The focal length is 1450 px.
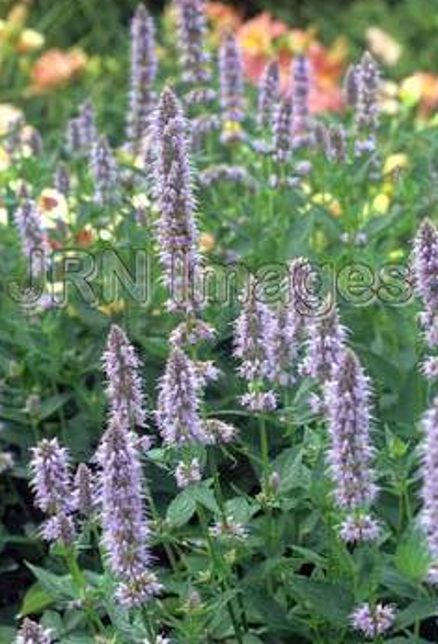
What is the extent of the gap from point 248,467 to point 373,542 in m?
0.60

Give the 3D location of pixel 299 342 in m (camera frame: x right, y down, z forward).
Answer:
(0.12, 0.03, 2.18)

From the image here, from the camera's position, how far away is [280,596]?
2040 mm

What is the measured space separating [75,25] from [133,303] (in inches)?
154

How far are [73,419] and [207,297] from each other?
18.2 inches

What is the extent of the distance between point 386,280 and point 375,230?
10cm

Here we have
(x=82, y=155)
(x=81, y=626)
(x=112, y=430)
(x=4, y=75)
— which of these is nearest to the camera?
(x=112, y=430)

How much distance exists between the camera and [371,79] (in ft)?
9.14

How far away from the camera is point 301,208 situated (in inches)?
116

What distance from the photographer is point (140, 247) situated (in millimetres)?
2635

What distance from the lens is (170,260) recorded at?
1971 millimetres

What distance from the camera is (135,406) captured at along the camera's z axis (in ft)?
5.89

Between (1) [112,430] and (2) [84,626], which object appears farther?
(2) [84,626]

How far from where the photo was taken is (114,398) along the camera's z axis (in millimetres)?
1798

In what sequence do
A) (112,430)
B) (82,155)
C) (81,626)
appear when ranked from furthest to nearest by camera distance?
(82,155)
(81,626)
(112,430)

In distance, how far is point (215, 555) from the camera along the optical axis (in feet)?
6.12

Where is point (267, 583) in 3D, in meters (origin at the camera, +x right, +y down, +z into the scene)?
(0.07, 0.36, 2.03)

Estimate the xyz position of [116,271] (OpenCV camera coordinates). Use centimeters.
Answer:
(-19, -9, 265)

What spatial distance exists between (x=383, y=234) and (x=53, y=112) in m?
2.17

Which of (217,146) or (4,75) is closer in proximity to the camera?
(217,146)

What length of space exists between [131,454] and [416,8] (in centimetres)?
583

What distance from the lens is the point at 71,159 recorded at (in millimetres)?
3592
